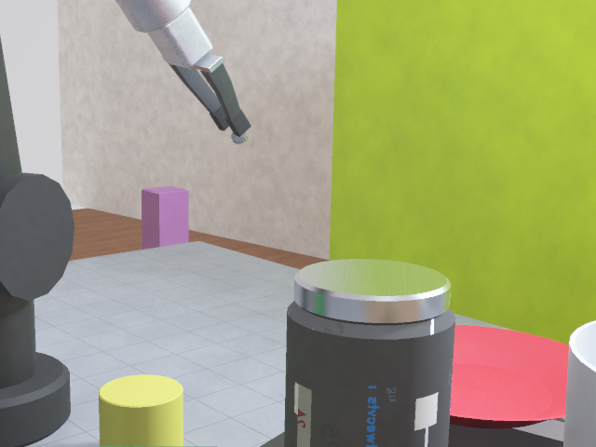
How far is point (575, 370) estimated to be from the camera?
44.5 cm

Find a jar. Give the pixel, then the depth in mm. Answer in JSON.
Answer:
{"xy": [369, 356], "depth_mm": 404}

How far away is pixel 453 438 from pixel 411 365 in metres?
0.178

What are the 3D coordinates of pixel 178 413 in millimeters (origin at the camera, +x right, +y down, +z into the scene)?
(-73, 116, 512)

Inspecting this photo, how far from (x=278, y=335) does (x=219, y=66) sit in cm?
26.4

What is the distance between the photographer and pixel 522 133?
3.516ft

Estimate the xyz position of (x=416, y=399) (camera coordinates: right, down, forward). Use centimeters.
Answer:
(5.9, 8.7, 41.3)

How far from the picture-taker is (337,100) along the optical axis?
1.307 m

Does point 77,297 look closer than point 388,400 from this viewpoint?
No

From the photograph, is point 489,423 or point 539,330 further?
point 539,330

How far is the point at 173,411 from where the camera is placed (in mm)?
507

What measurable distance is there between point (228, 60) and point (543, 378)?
12.414 ft

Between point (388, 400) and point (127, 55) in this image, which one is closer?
point (388, 400)

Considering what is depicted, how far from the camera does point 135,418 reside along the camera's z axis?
0.495 metres

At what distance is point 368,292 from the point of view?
0.409 metres

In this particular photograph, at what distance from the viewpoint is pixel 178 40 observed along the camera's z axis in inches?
31.11

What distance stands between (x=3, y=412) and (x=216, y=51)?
3944 mm

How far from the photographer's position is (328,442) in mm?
418
